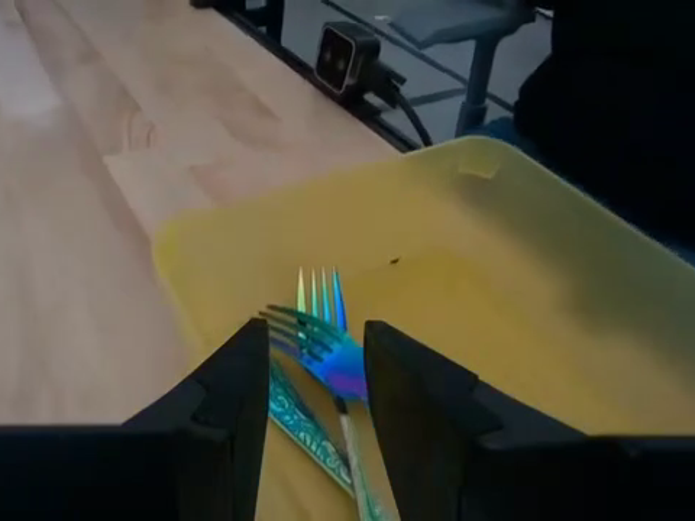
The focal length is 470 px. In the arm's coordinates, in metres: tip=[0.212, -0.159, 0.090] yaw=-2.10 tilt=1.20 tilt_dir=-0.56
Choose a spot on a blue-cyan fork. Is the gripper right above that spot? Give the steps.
Blue-cyan fork: at (323, 326)
Where the gripper would land: (292, 510)
Error right in the image ≈ 0.014 m
Error up in the image ≈ 0.075 m
Image right, in the arm's axes = (cos(yaw), sin(yaw)) = (cos(-2.10), sin(-2.10)) = (-0.505, -0.863)
Image up, in the arm's axes = (-sin(yaw), cos(yaw)) = (0.863, -0.505)
Move = error right × image right + error up × image up = 0.014 × (-0.505, -0.863) + 0.075 × (0.863, -0.505) = (0.058, -0.050) m
Target = tip + move = (0.212, -0.159) + (0.058, -0.050) = (0.270, -0.209) m
Length of the move = √(0.058² + (-0.050)²) = 0.077 m
Lined up (within 0.02 m)? 0.077 ≥ 0.02, so no
